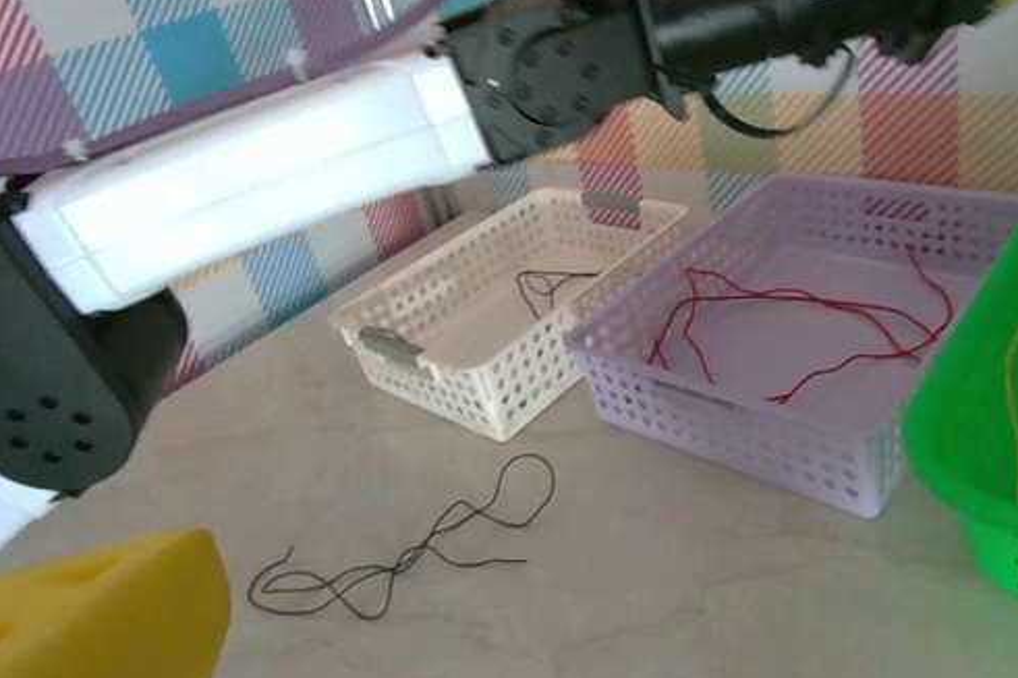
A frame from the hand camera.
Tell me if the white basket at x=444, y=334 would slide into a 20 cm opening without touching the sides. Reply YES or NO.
NO.
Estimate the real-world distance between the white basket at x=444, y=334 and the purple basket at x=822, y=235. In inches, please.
The actual distance between the white basket at x=444, y=334 and the purple basket at x=822, y=235 is close to 15.4 in.
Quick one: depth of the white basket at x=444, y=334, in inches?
Looking through the camera, the white basket at x=444, y=334 is about 32.3 in away.
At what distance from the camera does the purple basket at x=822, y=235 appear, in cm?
The z-distance from the camera to the purple basket at x=822, y=235 is 81.6 cm.
